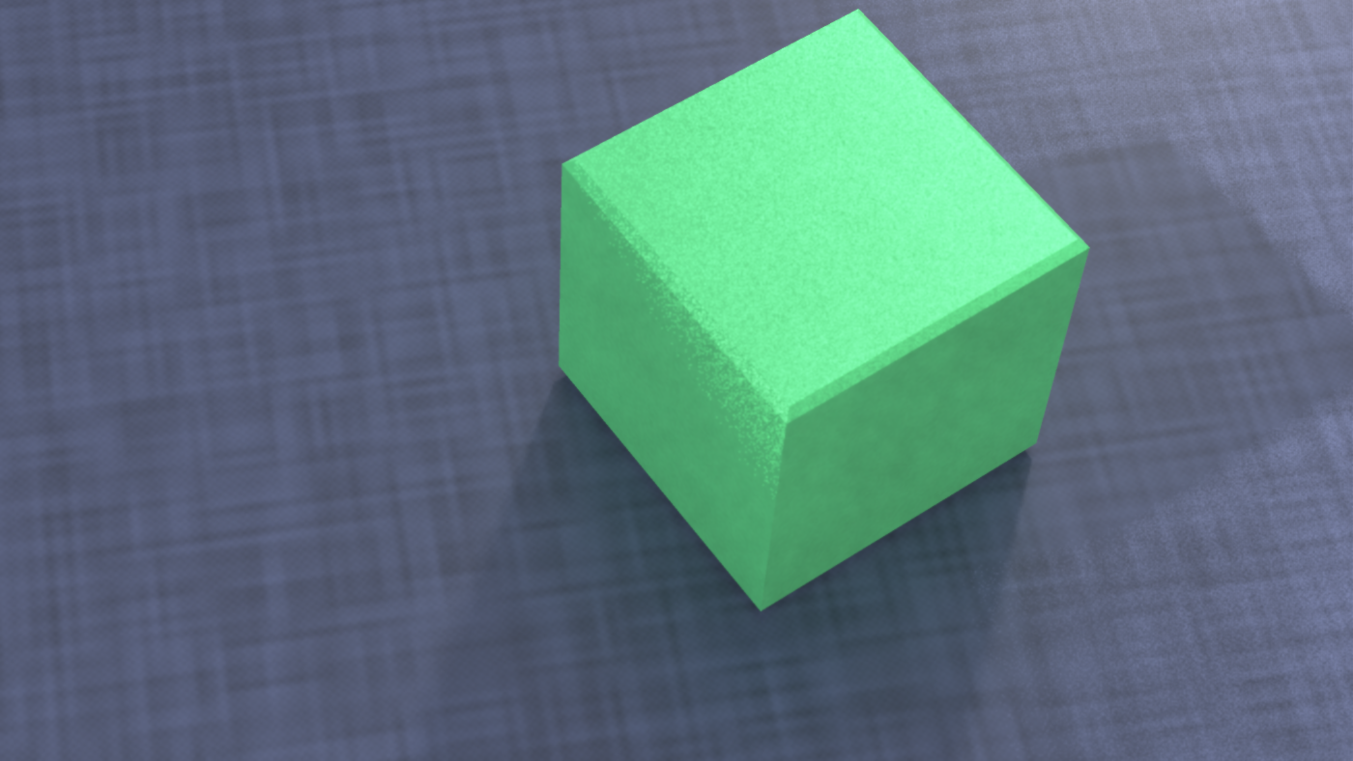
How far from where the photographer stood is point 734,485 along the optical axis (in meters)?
0.348

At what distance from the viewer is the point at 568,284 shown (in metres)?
0.363

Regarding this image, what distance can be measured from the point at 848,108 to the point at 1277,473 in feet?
0.262

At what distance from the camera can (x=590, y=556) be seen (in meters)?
0.366

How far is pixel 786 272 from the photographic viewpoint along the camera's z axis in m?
0.336

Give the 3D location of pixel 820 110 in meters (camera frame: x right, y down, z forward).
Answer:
(0.018, -0.034, 0.350)

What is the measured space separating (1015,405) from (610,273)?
0.056m

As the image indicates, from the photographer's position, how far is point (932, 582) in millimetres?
366

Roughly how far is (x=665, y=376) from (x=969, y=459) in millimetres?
45

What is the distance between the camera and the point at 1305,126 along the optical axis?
413 millimetres

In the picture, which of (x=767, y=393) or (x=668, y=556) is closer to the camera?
(x=767, y=393)

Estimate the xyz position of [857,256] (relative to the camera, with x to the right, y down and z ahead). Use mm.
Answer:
(22, -15, 338)

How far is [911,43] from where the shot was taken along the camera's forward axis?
0.418m

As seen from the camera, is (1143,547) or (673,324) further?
(1143,547)

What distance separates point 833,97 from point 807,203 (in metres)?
0.017

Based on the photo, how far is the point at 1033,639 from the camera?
1.188ft

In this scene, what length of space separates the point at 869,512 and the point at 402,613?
0.200 feet

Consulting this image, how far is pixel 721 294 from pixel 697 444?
0.026m

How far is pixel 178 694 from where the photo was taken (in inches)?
13.87

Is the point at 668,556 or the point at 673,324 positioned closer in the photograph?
the point at 673,324

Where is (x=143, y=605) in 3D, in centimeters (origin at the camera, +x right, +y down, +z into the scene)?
(-6.8, 2.9, 35.9)
